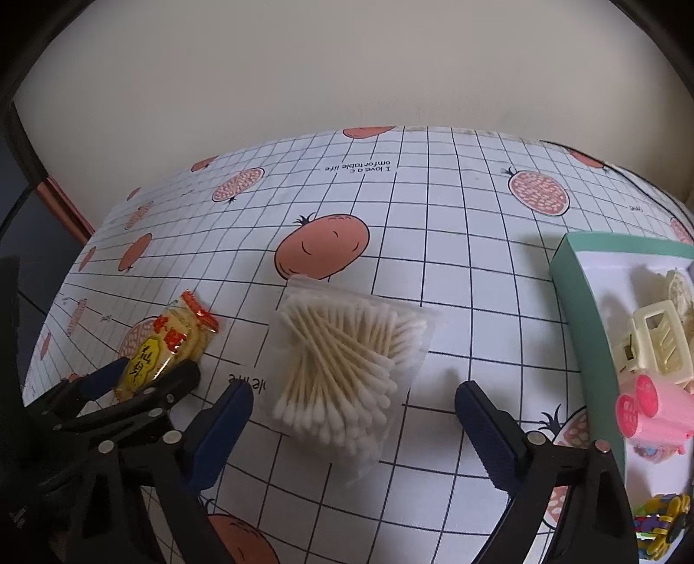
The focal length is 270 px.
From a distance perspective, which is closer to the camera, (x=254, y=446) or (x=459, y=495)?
(x=459, y=495)

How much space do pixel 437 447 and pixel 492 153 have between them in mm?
269

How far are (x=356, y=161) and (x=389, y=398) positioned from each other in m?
0.228

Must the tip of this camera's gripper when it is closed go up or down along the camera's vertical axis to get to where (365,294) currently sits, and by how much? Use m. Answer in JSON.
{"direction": "up", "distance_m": 0.043}

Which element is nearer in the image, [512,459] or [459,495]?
[512,459]

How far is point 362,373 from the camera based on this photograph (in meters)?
0.104

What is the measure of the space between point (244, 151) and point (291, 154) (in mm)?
114

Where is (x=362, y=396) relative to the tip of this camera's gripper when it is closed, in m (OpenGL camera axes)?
(0.003, 0.002, 0.031)

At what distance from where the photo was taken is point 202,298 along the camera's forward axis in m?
0.186

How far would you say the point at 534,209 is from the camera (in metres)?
0.167

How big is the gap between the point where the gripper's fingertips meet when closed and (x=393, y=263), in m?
0.076

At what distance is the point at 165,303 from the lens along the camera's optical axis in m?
0.196

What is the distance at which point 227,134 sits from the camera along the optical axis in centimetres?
37.1

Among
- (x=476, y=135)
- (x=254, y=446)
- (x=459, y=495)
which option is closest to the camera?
(x=459, y=495)

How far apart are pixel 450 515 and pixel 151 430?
134 millimetres

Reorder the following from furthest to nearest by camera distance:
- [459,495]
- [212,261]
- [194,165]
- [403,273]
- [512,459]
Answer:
[194,165] > [212,261] > [403,273] > [459,495] > [512,459]

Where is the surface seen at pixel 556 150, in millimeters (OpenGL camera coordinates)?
(247, 187, -207)

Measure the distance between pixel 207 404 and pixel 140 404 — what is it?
2.01 inches

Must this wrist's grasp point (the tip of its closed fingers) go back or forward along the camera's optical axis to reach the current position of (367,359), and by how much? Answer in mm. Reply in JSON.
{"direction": "back", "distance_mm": 21}

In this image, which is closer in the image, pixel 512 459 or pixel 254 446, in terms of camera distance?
pixel 512 459

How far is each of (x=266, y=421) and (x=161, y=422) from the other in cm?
5.8

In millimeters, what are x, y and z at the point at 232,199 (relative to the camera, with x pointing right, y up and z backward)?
(-133, 118, -260)

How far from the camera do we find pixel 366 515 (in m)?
0.094

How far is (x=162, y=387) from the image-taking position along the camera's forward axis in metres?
0.110

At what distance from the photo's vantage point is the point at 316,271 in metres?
0.174

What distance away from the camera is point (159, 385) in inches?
4.32

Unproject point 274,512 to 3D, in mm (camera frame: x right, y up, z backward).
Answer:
(-39, -103, -100)
